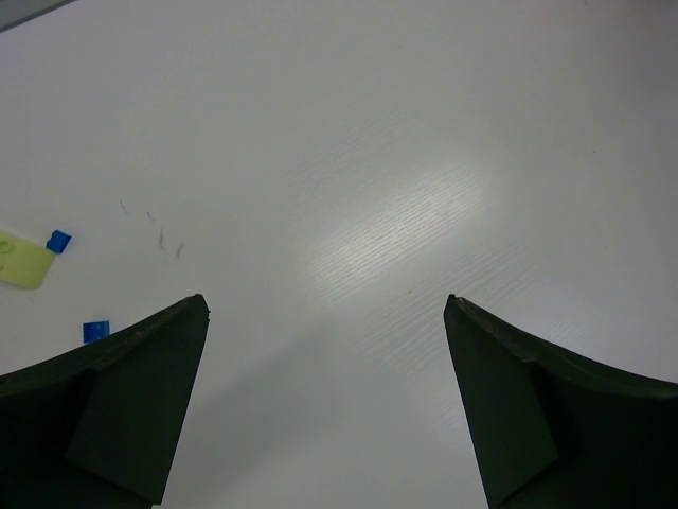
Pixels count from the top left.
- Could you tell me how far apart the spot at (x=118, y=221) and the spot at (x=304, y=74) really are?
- Close to 20.2 cm.
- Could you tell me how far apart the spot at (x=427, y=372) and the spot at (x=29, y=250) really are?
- Close to 32.9 cm.
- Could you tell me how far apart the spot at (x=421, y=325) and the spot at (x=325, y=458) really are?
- Close to 13.4 cm.
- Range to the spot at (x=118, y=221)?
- 33.4 cm or so.
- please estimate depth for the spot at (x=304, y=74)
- The camera is 36.9 cm from the spot at (x=304, y=74).
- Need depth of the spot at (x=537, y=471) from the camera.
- Somewhere near 8.0 cm.
